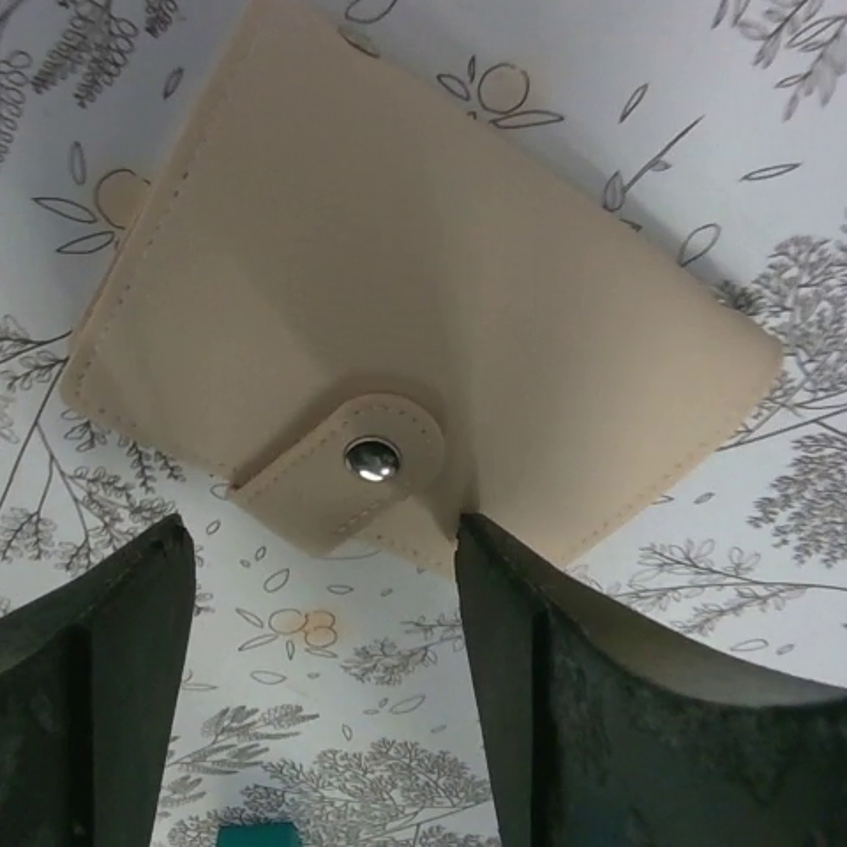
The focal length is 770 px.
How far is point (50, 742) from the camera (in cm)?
7.3
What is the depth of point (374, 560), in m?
0.18
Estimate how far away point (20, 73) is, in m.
0.12
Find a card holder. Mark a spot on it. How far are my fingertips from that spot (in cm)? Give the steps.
Where the fingertips would meet: at (324, 526), depth: about 14.9 cm
Card holder: at (374, 295), depth: about 12.5 cm
Forward = object depth - fingertip depth = 12.5 - 14.9 = -2.4 cm
Right of the fingertips: about 0.8 cm
Down from the fingertips: about -4.1 cm
Straight-line distance = sqrt(forward^2 + right^2 + down^2) = sqrt((-2.4)^2 + 0.8^2 + (-4.1)^2) = 4.8 cm
